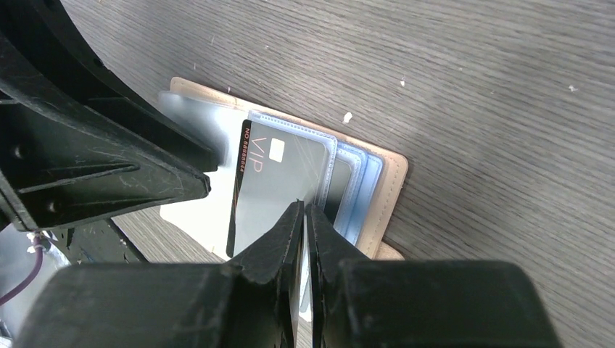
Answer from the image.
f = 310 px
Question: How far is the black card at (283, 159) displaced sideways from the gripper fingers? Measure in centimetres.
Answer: 1.0 centimeters to the left

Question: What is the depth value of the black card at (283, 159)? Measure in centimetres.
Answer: 15.9 centimeters

